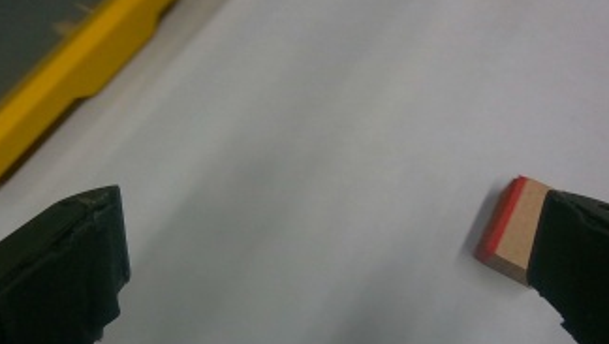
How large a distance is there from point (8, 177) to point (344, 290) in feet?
0.578

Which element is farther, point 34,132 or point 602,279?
point 34,132

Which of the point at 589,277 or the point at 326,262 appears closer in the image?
the point at 589,277

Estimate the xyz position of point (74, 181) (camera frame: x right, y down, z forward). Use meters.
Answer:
(-0.113, 0.005, 0.195)

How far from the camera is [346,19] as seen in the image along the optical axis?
0.222m

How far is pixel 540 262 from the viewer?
87 millimetres

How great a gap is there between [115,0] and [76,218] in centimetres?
17.3

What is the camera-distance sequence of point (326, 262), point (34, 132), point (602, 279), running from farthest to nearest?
point (34, 132)
point (326, 262)
point (602, 279)

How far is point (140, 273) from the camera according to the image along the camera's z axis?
172 millimetres

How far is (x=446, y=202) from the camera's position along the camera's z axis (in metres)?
0.173

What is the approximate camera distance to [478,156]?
0.592ft

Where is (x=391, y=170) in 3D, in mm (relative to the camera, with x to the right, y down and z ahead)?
(38, -1, 182)

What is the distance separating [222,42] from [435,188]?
136mm

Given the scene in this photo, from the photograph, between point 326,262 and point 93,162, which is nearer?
point 326,262

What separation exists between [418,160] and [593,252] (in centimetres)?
10.9

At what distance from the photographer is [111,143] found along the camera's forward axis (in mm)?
202

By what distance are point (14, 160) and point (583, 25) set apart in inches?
11.51

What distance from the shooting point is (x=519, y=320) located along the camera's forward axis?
0.495ft

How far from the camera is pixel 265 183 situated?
0.185 m

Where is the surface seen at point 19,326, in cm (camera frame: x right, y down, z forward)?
(-4.1, 2.2, 5.6)

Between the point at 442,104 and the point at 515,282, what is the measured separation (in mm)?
84

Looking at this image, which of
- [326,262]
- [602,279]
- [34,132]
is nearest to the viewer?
[602,279]

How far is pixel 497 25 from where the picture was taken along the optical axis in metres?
0.210
